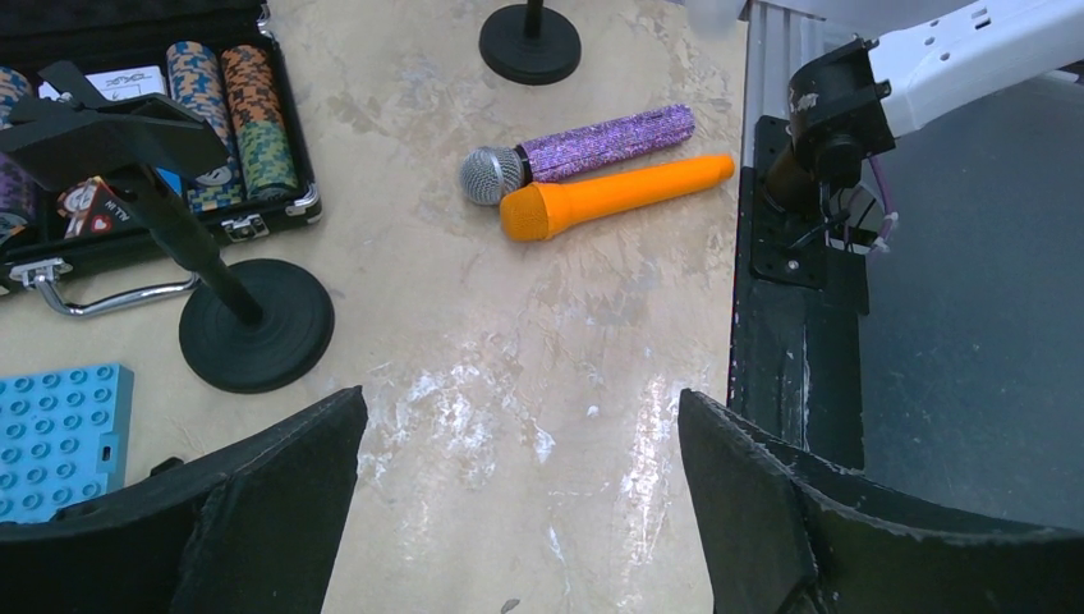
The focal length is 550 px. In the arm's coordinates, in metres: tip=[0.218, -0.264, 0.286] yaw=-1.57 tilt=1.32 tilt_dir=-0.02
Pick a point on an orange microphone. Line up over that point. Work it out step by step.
Orange microphone: pixel (543, 207)
Going straight down, the gripper lands at: (499, 522)
Gap right in the image: about 0.026 m
Gap up in the image: about 0.238 m
Image right, in the arm's axes = (cos(yaw), sin(yaw)) = (cos(-1.57), sin(-1.57)) = (0.001, -1.000)
Image up, in the arm's axes = (-sin(yaw), cos(yaw)) = (1.000, 0.001)
Move = gap right * image right + gap up * image up = 0.026 * (0.001, -1.000) + 0.238 * (1.000, 0.001) = (0.238, -0.026) m
Target = tip + move = (0.218, -0.264) + (0.238, -0.026) = (0.456, -0.290) m
Length of the move = sqrt(0.238^2 + (-0.026)^2) = 0.239 m
Lined up before the move (within 0.02 m)? 0.239 >= 0.02, so no
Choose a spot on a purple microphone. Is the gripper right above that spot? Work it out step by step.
Purple microphone: pixel (543, 160)
Going straight down, the gripper lands at: (499, 522)
Gap right in the image: about 0.026 m
Gap up in the image: about 0.293 m
Image right, in the arm's axes = (cos(yaw), sin(yaw)) = (cos(-1.57), sin(-1.57)) = (0.001, -1.000)
Image up, in the arm's axes = (-sin(yaw), cos(yaw)) = (1.000, 0.001)
Move = gap right * image right + gap up * image up = 0.026 * (0.001, -1.000) + 0.293 * (1.000, 0.001) = (0.293, -0.026) m
Target = tip + move = (0.218, -0.264) + (0.293, -0.026) = (0.511, -0.290) m
Length of the move = sqrt(0.293^2 + (-0.026)^2) = 0.294 m
Lined up (within 0.02 m)? 0.294 >= 0.02, so no
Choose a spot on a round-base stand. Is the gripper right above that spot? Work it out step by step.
Round-base stand: pixel (249, 358)
Going straight down, the gripper lands at: (499, 522)
Gap right in the image: about -0.188 m
Gap up in the image: about 0.108 m
Image right, in the arm's axes = (cos(yaw), sin(yaw)) = (cos(-1.57), sin(-1.57)) = (0.001, -1.000)
Image up, in the arm's axes = (-sin(yaw), cos(yaw)) = (1.000, 0.001)
Move = gap right * image right + gap up * image up = -0.188 * (0.001, -1.000) + 0.108 * (1.000, 0.001) = (0.108, 0.188) m
Target = tip + move = (0.218, -0.264) + (0.108, 0.188) = (0.326, -0.076) m
Length of the move = sqrt(0.108^2 + 0.188^2) = 0.217 m
Lined up (within 0.02 m)? 0.217 >= 0.02, so no
